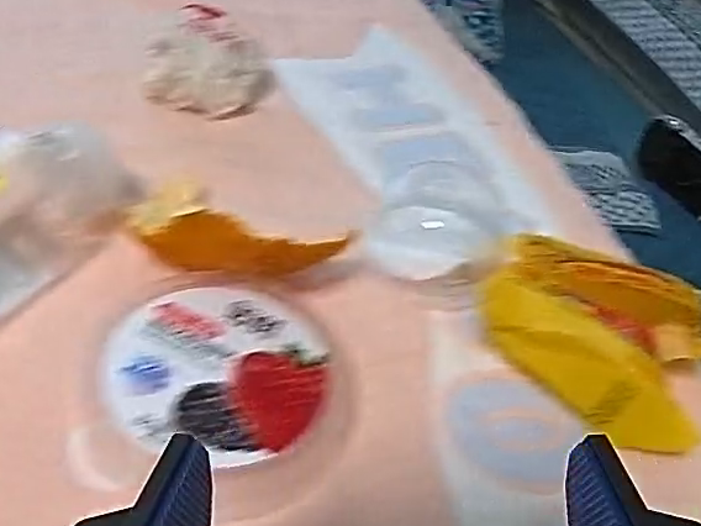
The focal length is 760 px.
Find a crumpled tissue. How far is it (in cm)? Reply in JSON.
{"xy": [206, 68], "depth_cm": 35.1}
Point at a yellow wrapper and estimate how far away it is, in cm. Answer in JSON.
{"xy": [589, 332], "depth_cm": 25.6}
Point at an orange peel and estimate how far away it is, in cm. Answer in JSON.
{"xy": [236, 236], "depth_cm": 25.7}
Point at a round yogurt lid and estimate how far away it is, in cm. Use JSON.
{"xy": [221, 374], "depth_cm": 24.0}
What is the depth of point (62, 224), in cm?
29.2
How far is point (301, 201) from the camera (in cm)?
33.6
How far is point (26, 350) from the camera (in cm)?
25.2
